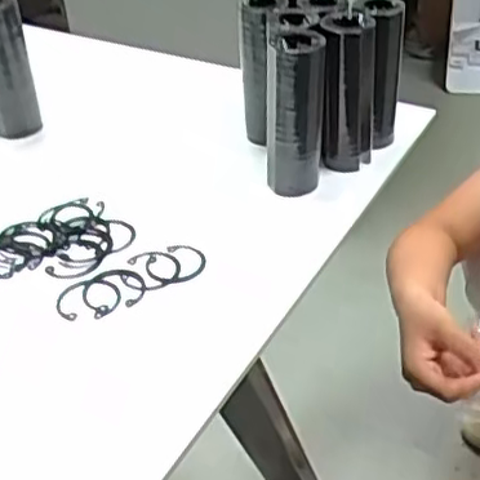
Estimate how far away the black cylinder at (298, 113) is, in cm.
53.2
